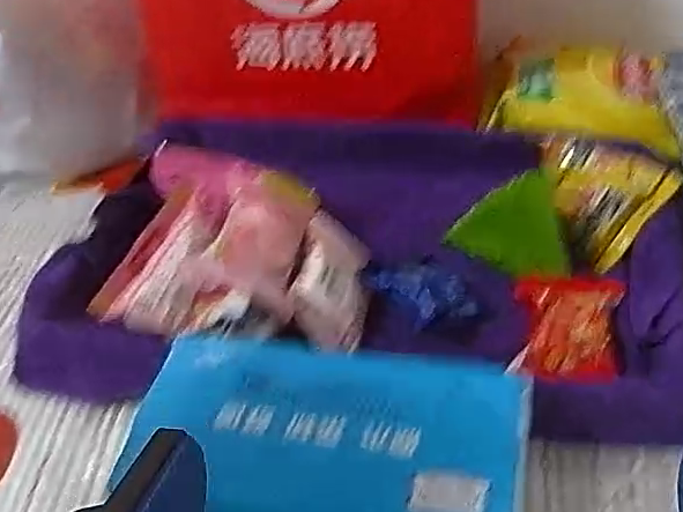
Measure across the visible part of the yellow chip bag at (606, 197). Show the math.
Actual size ≈ 7.3 cm
Opposite edges: (543, 146), (642, 226)
Size in pixels = √((642 - 543)² + (226 - 146)²) = 127 px
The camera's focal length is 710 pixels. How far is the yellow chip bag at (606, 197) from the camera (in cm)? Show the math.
Depth = focal length × actual size / size in pixels = 710 × 7.3 / 127 = 40.8 cm
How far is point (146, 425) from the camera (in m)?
0.258
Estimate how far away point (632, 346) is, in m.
0.343
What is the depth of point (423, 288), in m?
0.362
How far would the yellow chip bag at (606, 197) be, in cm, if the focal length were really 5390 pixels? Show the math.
Depth = focal length × actual size / size in pixels = 5390 × 7.3 / 127 = 309.8 cm
